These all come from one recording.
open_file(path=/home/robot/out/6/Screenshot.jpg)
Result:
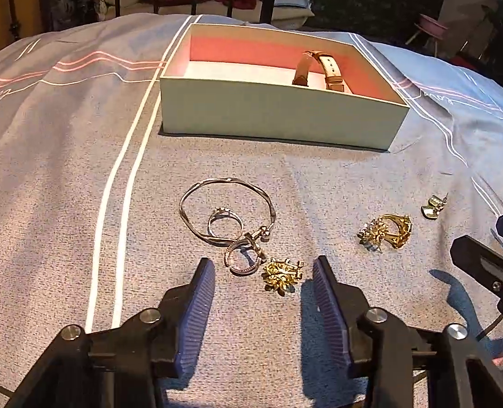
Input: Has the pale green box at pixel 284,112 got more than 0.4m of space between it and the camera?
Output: No
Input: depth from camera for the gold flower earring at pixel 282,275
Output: Around 0.137m
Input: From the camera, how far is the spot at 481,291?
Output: Around 0.128m
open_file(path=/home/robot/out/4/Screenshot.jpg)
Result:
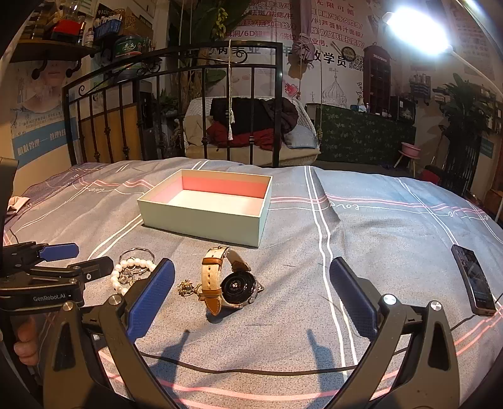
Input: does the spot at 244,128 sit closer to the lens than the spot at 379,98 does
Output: Yes
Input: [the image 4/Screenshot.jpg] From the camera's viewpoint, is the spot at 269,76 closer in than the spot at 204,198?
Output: No
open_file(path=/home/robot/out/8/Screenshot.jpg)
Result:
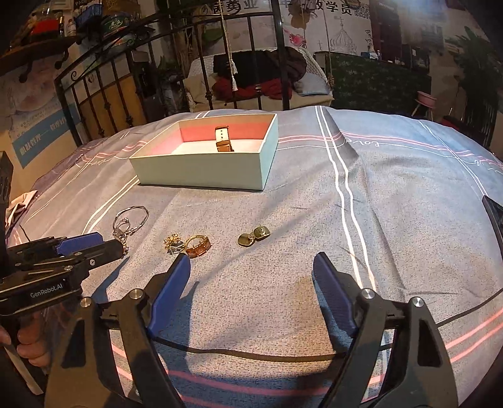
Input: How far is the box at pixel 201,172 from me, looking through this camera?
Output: Around 0.227m
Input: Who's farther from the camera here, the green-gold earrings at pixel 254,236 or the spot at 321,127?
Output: The spot at 321,127
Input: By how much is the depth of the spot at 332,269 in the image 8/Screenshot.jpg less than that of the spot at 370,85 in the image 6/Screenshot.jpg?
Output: 0.165m
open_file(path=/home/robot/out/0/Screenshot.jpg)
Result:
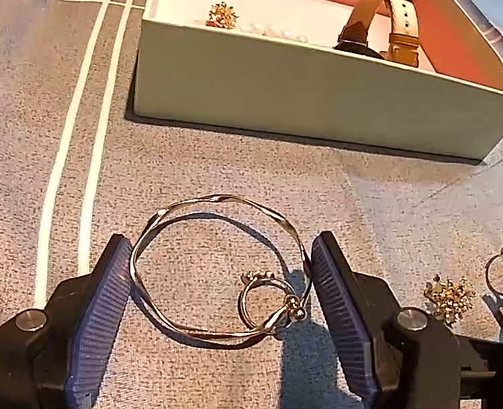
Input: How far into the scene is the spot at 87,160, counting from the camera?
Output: Around 0.145m
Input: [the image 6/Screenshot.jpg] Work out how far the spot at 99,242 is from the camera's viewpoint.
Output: Around 0.130m
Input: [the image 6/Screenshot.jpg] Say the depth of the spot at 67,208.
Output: Around 0.140m
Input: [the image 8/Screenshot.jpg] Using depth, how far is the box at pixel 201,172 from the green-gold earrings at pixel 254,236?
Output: Around 0.111m
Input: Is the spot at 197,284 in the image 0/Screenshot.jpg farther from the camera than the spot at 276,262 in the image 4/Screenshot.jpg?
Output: No
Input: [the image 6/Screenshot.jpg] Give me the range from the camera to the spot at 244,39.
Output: Around 0.282m
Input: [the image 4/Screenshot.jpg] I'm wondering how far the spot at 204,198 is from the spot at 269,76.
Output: Around 2.491m
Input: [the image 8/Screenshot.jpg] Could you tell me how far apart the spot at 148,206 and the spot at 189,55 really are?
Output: Around 2.094m
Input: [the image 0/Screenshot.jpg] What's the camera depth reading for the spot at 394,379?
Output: Around 0.072m
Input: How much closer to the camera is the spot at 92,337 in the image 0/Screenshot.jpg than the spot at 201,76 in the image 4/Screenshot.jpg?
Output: 1.672m
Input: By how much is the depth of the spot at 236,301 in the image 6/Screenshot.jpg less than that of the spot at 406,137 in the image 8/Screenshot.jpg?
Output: 0.158m
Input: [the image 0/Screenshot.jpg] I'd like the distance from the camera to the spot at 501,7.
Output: Around 0.384m
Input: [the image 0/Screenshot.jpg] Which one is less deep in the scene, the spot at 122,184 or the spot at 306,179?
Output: The spot at 122,184
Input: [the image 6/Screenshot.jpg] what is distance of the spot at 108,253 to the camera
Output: Around 0.127m
